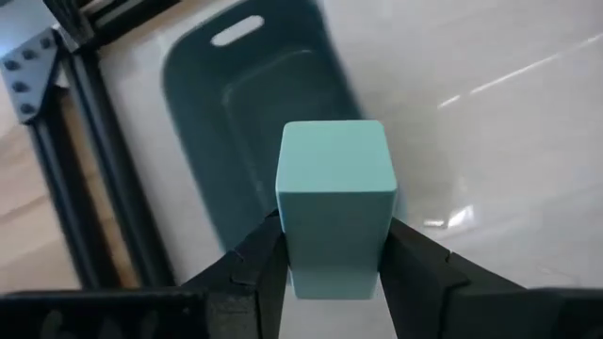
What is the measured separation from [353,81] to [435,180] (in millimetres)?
90

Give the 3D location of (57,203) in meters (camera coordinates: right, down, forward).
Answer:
(-0.212, 0.027, 0.259)

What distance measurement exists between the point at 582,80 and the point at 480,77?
0.058 metres

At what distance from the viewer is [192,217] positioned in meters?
0.252

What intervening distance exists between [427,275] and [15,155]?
362 mm

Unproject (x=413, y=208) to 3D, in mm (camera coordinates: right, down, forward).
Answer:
(76, 25, 212)

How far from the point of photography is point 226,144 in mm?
222

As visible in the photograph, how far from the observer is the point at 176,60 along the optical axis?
0.183 metres

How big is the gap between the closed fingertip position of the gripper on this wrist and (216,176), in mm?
113

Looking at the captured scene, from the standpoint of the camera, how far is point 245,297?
0.179 feet

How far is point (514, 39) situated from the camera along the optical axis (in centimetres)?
19.6

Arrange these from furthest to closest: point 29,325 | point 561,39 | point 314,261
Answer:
point 561,39, point 314,261, point 29,325

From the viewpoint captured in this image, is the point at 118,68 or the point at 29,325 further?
the point at 118,68

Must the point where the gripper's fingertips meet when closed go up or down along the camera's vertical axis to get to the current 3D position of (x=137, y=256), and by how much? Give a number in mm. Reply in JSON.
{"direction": "down", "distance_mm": 49}

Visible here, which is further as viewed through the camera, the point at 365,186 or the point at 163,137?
the point at 163,137

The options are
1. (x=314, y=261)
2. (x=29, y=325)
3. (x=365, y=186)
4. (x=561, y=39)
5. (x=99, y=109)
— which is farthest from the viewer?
(x=99, y=109)

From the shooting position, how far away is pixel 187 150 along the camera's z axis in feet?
0.602

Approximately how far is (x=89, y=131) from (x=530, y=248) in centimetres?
34.2

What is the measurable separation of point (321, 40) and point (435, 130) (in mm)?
98

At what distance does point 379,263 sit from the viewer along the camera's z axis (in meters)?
0.095

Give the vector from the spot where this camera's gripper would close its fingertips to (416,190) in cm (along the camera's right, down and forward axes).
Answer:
(6.8, -0.6, 10.2)

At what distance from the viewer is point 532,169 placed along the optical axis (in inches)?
7.70

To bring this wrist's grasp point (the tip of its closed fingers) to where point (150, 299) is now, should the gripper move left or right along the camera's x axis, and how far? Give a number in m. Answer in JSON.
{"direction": "left", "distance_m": 0.028}

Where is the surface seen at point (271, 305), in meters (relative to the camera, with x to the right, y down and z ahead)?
(-0.008, 0.033, 0.075)

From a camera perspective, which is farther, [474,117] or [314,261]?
[474,117]

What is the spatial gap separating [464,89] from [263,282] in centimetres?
19.8

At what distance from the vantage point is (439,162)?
0.682 feet
